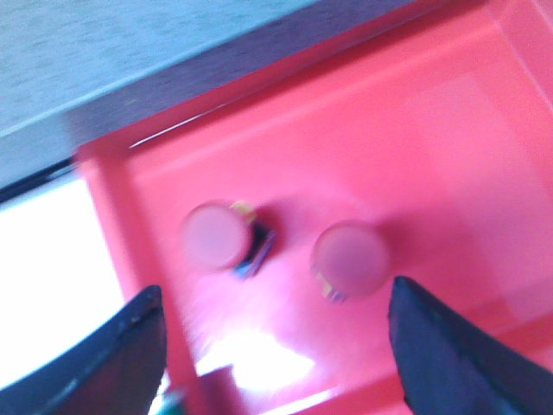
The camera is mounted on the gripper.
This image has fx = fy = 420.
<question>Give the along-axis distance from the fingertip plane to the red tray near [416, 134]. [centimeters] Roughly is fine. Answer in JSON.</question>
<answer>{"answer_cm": 18}</answer>
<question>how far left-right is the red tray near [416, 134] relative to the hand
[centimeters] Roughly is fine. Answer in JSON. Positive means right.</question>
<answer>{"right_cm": 9}</answer>
